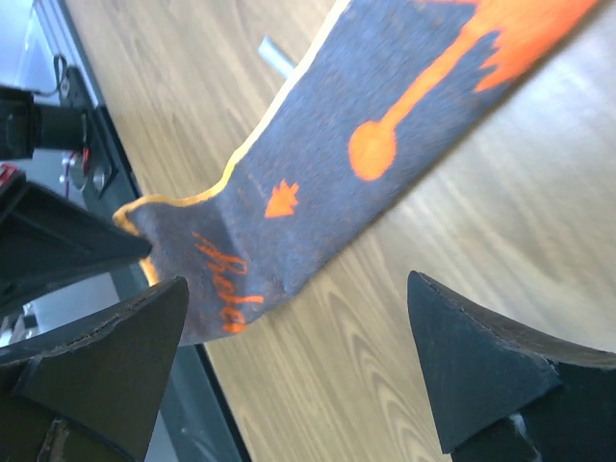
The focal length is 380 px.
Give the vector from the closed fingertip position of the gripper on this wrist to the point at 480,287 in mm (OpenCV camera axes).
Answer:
(103, 12, 69)

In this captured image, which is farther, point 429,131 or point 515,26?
point 429,131

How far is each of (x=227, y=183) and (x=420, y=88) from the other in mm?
183

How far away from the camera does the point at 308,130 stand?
10.94 inches

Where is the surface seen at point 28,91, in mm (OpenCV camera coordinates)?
(-340, -171, 454)

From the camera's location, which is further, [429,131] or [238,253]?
[238,253]

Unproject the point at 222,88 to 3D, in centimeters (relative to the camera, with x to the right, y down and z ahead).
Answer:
(-8.0, -13.3, 34.7)

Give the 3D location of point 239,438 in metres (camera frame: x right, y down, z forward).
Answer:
(-0.072, 0.208, 0.383)

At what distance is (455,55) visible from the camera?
8.07 inches

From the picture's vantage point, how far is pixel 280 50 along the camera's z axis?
0.977 ft

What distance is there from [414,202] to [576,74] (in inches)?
4.04

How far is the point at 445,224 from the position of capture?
22.8 centimetres

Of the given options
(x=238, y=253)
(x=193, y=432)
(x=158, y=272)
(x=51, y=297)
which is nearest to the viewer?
(x=158, y=272)

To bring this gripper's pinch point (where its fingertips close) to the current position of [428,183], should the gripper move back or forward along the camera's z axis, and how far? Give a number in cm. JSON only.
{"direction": "forward", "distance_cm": 8.3}

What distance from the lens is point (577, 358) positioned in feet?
0.220

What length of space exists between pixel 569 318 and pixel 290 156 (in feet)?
0.673

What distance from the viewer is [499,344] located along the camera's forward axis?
79mm

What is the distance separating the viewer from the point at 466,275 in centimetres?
22.2

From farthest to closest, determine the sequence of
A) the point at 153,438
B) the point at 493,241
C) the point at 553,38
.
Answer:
the point at 153,438 > the point at 493,241 > the point at 553,38

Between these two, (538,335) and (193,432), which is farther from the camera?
(193,432)

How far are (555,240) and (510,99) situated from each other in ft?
0.252

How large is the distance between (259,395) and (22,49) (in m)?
0.750

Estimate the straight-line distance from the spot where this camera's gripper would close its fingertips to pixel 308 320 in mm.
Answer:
165

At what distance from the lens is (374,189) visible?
0.248 meters

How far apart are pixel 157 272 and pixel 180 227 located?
45mm

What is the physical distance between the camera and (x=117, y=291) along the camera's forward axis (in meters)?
0.518

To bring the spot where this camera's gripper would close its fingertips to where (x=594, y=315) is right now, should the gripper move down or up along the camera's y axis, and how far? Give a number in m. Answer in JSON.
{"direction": "down", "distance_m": 0.021}
